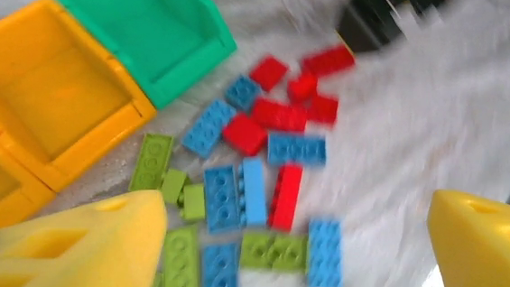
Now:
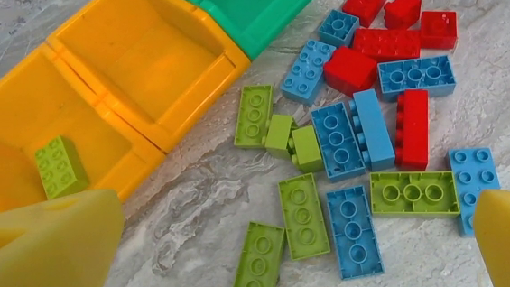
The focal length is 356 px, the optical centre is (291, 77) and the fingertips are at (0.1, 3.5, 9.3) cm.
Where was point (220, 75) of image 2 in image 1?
[125, 123]
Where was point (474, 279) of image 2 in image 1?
out of view
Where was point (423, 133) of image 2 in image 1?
[293, 203]
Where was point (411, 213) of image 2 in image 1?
[270, 269]
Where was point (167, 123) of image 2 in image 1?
[63, 165]
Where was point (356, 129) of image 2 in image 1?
[239, 191]
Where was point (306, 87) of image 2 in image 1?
[203, 144]
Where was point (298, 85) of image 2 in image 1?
[196, 141]
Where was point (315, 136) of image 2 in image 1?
[203, 193]
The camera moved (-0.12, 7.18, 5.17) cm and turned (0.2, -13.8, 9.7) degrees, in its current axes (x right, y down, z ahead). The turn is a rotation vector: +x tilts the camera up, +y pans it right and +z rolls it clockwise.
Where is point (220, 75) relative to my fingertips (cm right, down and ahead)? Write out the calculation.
In image 1: (125, 123)
Lens distortion: small
Without the rotation = (125, 123) rotated by (-0.2, 13.8, -9.7) degrees = (229, 139)
Disparity in y = 139 - 75 = 64 px
Pixels from centre = 139 - 77 = 62 px
Depth = (focal length * move down - pixels from centre * move ahead) / disparity = (356 * 7.18 - 62 * 5.17) / 64 = (2556.08 - 320.54) / 64 = 2235.54 / 64 = 34.9 cm
Right of the camera = (x - centre x) * depth / focal length = (220 - 291) * 34.9 / 356 = -7.0 cm
Down from the camera = (y - centre y) * depth / focal length = (75 - 77) * 34.9 / 356 = -0.2 cm
Offset = (right, down, depth) - fingertips = (-7.0, -0.2, 34.9) - (0.1, 3.5, 9.3) = (-7.1, -3.7, 25.6) cm
Is that point where the fingertips would close? no
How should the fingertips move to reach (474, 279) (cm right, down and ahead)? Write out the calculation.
In image 1: out of view, so can't triangulate
Depth ≈ 25.3 cm
Right of the camera ≈ 13.2 cm
Down from the camera ≈ 14.6 cm
Offset = (right, down, depth) - fingertips = (13.2, 14.6, 25.3) - (0.1, 3.5, 9.3) = (13.1, 11.1, 16.0) cm
Is that point where the fingertips would close? no
